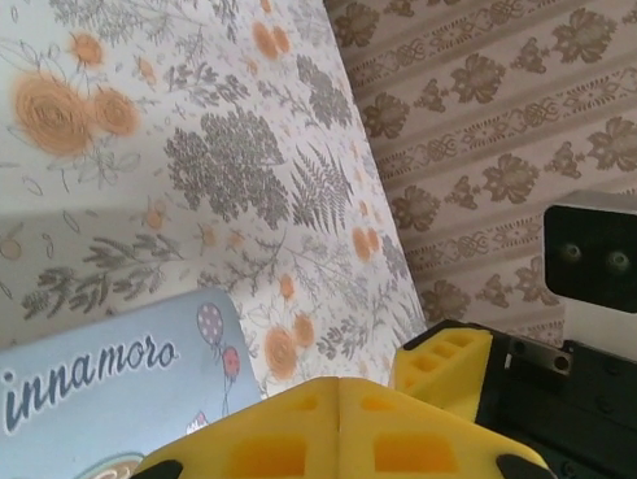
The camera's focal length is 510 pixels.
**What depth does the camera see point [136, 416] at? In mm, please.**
169

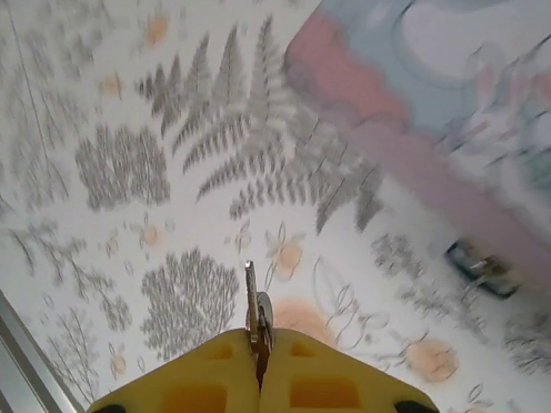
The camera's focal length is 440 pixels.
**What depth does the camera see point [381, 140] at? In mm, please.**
121

